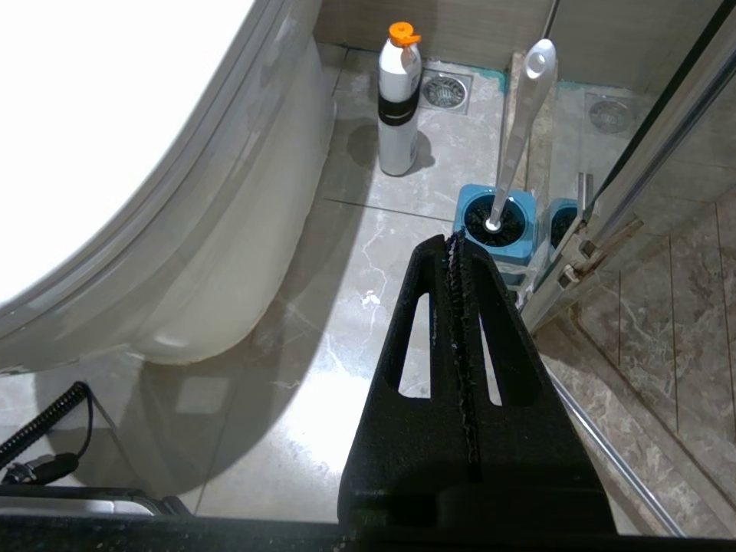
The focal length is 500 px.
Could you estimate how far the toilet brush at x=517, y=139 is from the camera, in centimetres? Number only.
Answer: 46.1
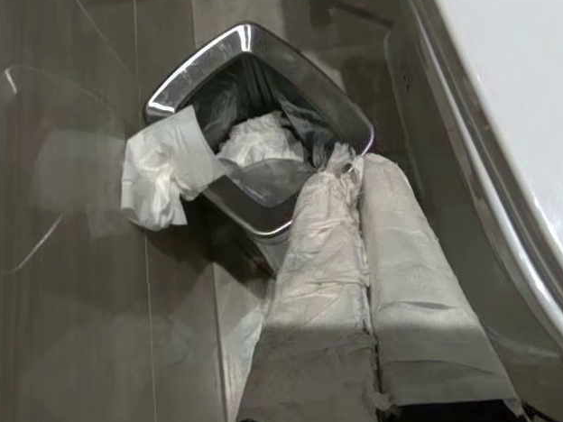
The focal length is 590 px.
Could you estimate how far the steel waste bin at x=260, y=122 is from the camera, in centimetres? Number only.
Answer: 76.7
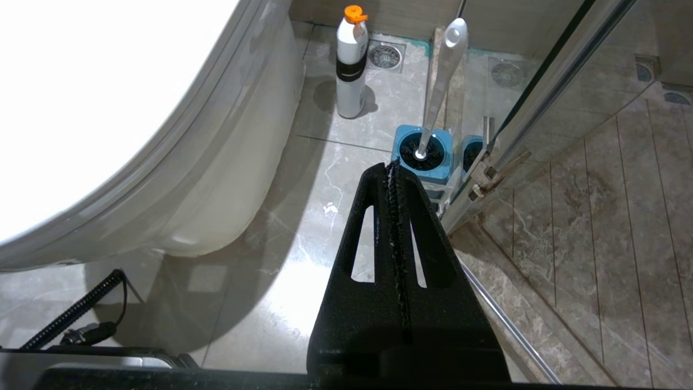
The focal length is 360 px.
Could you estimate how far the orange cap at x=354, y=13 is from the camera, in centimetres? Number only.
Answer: 61.1
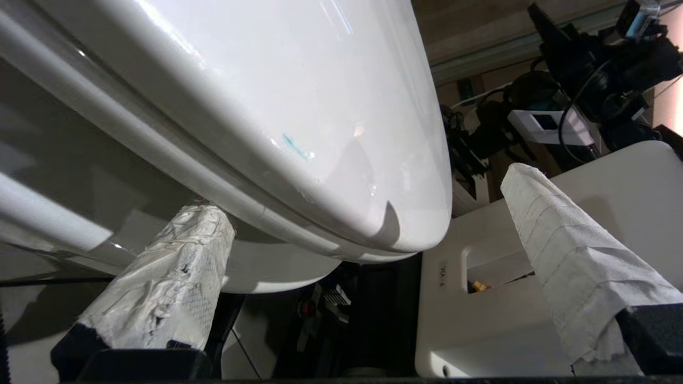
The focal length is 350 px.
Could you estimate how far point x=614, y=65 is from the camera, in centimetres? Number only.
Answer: 49.7
